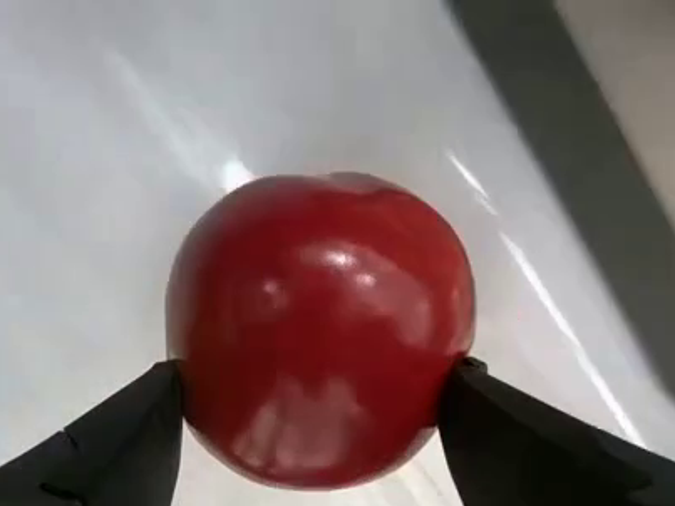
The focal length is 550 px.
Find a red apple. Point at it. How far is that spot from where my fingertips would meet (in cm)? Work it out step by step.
Where the fingertips would meet: pixel (328, 394), depth ≈ 10.9 cm
Red apple: pixel (319, 302), depth ≈ 9.5 cm
Forward = object depth - fingertip depth = 9.5 - 10.9 = -1.4 cm
Right of the fingertips ≈ -0.3 cm
Down from the fingertips ≈ -1.8 cm
Straight-line distance = √(forward² + right² + down²) = √((-1.4)² + (-0.3)² + (-1.8)²) = 2.3 cm
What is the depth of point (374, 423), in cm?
9.9
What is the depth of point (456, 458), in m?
0.099
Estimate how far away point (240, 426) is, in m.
0.102
